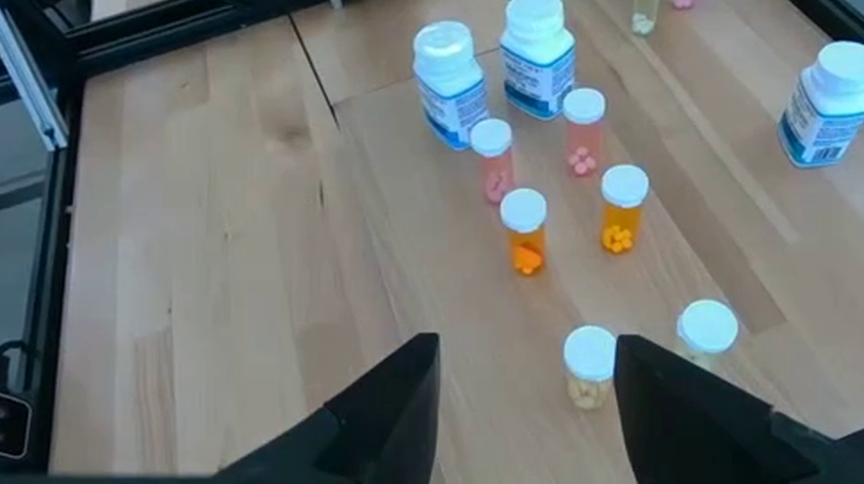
If the picture were rotated 90 degrees clockwise, would the small orange bottle located at (524, 203) appear above or below the white cap located at (708, 322)? Return JSON.
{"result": "above"}
If tape were laid horizontally from the left edge of the picture, which would it reach using less tape, the white cap located at (708, 322) or the small orange bottle located at (524, 203)? Return JSON.
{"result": "the small orange bottle"}
